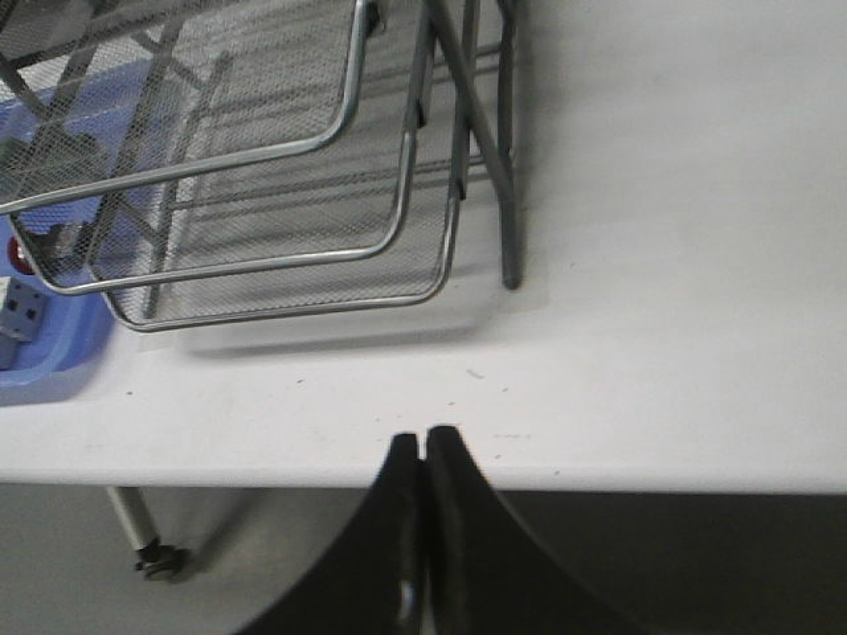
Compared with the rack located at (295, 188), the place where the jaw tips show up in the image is lower.
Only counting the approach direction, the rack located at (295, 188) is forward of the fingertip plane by 38.5 cm.
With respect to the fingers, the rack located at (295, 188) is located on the left.
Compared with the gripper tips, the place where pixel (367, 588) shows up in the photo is lower.
